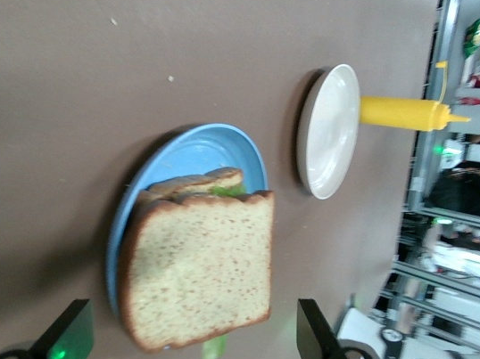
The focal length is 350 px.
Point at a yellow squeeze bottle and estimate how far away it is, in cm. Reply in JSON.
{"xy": [416, 114], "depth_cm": 55.9}
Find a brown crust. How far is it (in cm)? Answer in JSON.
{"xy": [144, 214], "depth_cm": 23.4}
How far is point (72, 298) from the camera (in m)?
0.242
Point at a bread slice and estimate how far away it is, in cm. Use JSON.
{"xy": [194, 269], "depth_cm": 26.6}
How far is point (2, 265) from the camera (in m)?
0.199
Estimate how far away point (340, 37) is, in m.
0.532
